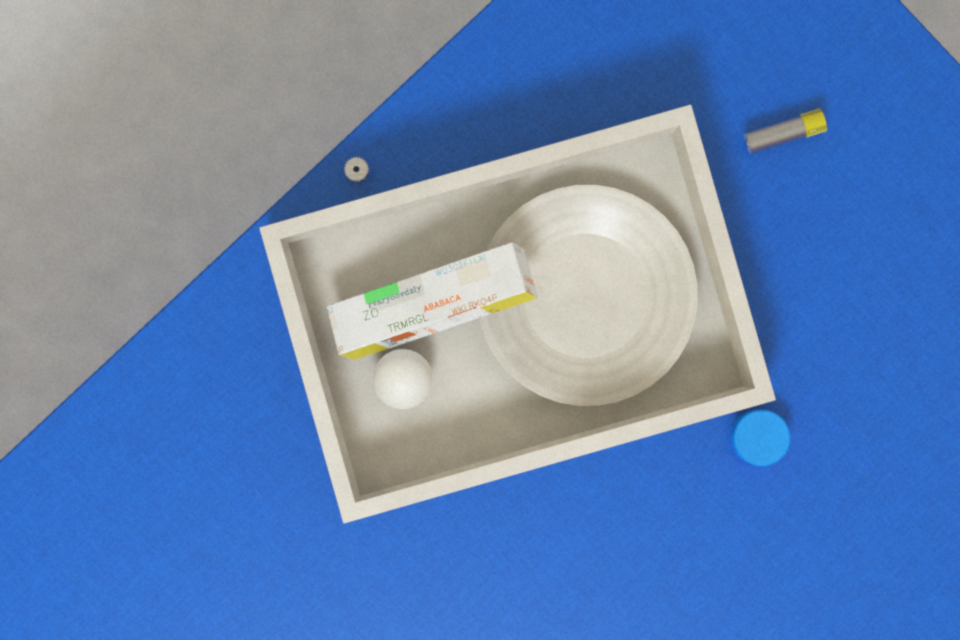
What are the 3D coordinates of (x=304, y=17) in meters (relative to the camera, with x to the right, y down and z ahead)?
(-0.217, -0.374, 2.372)

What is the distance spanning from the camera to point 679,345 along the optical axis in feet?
5.500

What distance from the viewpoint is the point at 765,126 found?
1.687m

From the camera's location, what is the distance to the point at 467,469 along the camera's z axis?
5.383ft

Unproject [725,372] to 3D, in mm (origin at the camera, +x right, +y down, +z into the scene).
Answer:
(217, 46, 1697)

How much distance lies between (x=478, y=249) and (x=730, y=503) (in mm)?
316

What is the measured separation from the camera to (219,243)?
93.29 inches

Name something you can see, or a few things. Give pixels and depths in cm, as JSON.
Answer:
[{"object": "plate", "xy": [594, 296], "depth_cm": 169.4}, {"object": "cylinder", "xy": [760, 437], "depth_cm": 167.7}]

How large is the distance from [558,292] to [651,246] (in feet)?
0.299

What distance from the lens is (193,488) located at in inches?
66.90

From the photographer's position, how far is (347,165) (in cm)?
168.9

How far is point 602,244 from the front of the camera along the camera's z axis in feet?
5.559

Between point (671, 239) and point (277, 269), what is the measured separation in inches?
13.54

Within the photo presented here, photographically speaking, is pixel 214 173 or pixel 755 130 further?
pixel 214 173

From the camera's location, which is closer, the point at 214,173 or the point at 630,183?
the point at 630,183

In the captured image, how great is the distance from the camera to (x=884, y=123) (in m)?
1.702

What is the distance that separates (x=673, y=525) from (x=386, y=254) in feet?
1.145

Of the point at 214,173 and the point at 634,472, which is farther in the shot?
the point at 214,173
